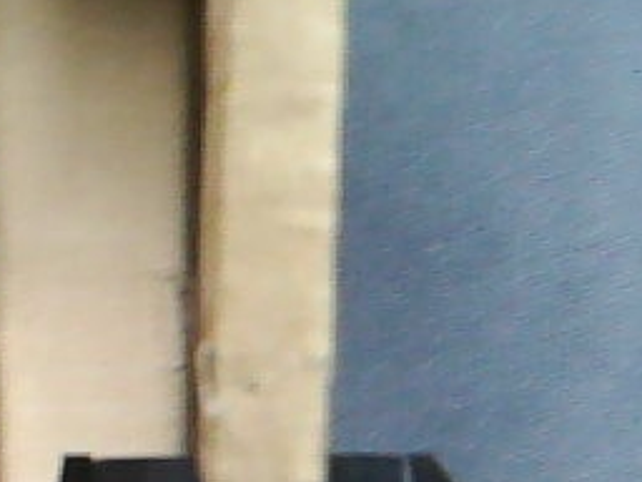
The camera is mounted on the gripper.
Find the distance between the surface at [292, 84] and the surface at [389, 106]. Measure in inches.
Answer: ~8.6 inches
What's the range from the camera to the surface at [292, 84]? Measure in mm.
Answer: ~80 millimetres
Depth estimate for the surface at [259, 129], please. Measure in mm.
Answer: ~80 millimetres
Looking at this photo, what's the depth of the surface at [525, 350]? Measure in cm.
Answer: ~30.7 centimetres
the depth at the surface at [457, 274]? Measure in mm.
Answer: ~304 millimetres
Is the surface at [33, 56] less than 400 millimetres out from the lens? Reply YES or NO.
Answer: YES
